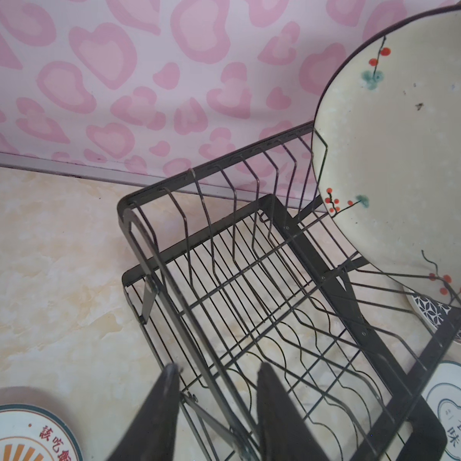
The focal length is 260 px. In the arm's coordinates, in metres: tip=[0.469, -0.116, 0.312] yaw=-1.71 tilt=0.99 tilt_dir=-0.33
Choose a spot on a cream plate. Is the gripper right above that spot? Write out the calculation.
Cream plate: at (455, 116)
Spot straight below the gripper: (156, 377)
Error right in the image ~ 0.156 m
Error up in the image ~ 0.142 m
Image right, in the arm's axes = (cos(yaw), sin(yaw)) = (cos(-1.71), sin(-1.71)) = (-0.139, -0.990)
Image up, in the arm's axes = (-sin(yaw), cos(yaw)) = (0.990, -0.139)
Move = error right * image right + error up * image up = 0.156 * (-0.139, -0.990) + 0.142 * (0.990, -0.139) = (0.119, -0.174) m
Goal = tip + move = (0.469, -0.116) + (0.119, -0.174) = (0.588, -0.290) m
Length of the move = sqrt(0.119**2 + (-0.174)**2) = 0.211 m
Lined up (within 0.02 m)? 0.211 >= 0.02, so no
